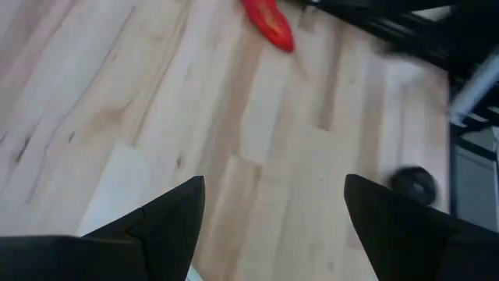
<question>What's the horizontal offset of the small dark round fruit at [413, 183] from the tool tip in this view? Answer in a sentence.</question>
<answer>The left/right gap between the gripper fingers and the small dark round fruit at [413, 183] measures 20.7 cm right.</answer>
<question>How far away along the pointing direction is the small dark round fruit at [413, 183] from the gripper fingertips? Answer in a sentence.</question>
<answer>Looking down the gripper's axis, the fingertips are behind the small dark round fruit at [413, 183] by 20.2 cm.</answer>
